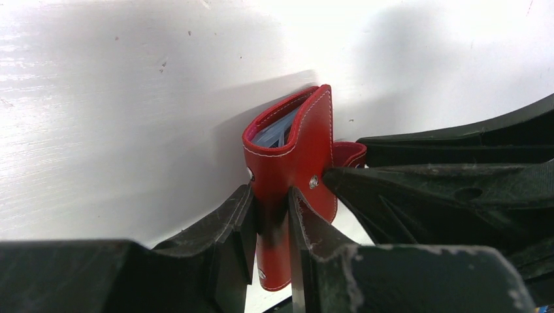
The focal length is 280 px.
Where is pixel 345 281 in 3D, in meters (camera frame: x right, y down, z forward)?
(0.007, 0.013, 0.031)

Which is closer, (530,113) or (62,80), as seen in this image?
(62,80)

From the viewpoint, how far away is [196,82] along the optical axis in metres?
0.13

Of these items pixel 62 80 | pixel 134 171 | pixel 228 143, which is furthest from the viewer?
pixel 228 143

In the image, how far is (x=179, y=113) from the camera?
131mm

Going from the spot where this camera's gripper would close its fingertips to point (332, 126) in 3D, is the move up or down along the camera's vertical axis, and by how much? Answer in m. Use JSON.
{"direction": "up", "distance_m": 0.036}

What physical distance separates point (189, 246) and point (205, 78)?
0.282 ft

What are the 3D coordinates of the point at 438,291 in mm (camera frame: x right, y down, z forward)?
(17, 14, 30)

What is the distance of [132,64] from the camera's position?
4.49 inches

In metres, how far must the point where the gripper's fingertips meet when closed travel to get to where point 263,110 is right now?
0.04

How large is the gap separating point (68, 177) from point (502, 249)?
178 mm

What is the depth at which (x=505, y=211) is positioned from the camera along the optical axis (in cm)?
10.5

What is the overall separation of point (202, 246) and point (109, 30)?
3.56 inches

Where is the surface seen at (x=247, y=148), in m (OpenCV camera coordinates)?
(-0.013, -0.005, 0.116)

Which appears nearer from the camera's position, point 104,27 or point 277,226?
point 104,27

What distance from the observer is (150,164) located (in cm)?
13.3

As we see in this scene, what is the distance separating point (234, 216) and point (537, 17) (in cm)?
37.5

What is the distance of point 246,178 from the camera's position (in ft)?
0.55

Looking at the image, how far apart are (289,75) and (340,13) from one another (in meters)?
0.05

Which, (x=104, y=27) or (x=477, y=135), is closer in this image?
(x=104, y=27)

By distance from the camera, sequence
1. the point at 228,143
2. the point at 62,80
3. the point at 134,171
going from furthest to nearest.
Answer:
the point at 228,143, the point at 134,171, the point at 62,80

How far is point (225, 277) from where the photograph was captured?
67mm

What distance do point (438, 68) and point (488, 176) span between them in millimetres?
147

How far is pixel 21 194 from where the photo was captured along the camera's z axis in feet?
0.36

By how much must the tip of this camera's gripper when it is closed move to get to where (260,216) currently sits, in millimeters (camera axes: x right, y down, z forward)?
(-5, 10, -16)

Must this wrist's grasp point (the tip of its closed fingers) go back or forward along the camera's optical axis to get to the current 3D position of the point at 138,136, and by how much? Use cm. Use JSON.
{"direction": "back", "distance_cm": 2.4}

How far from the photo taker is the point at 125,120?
0.12m
